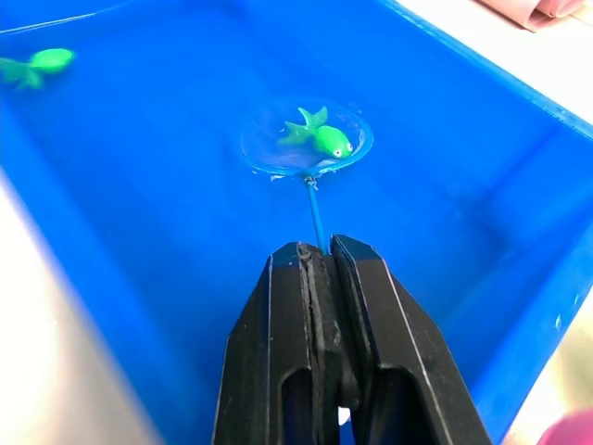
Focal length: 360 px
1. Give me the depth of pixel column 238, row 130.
Roughly 20.0 centimetres.
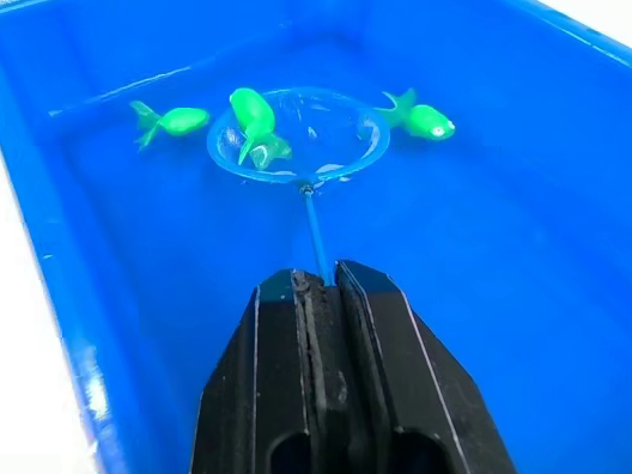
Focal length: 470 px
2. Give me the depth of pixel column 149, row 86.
Roughly 23.9 centimetres.
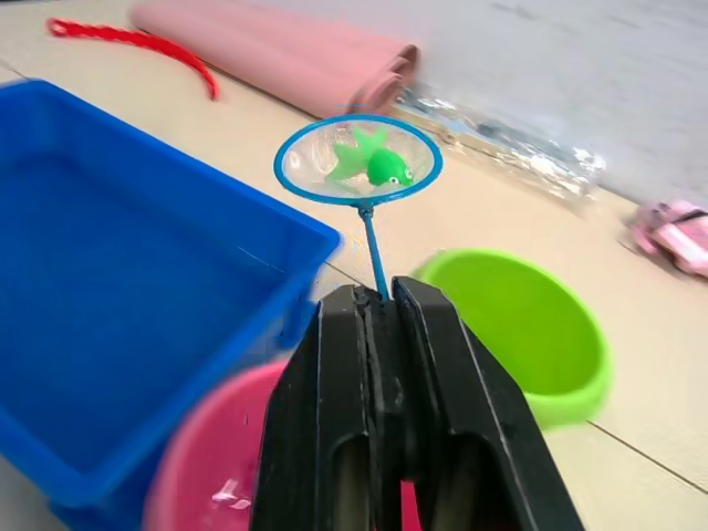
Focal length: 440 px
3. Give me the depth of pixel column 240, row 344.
Roughly 20.7 centimetres.
